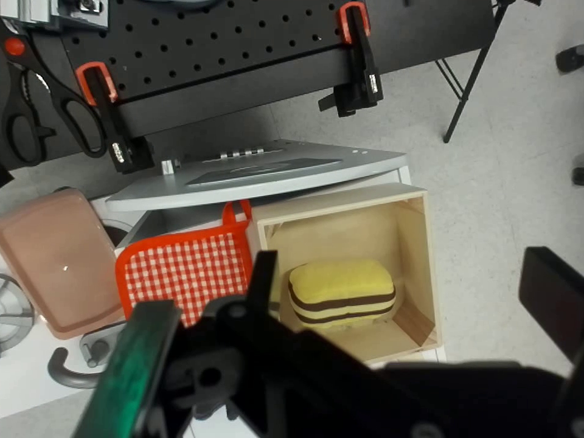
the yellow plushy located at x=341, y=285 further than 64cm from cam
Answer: no
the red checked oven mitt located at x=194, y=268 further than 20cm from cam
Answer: yes
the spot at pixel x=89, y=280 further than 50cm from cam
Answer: yes
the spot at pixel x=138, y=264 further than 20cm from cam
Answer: yes
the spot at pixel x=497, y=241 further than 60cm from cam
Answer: yes
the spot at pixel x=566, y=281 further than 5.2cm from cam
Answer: yes
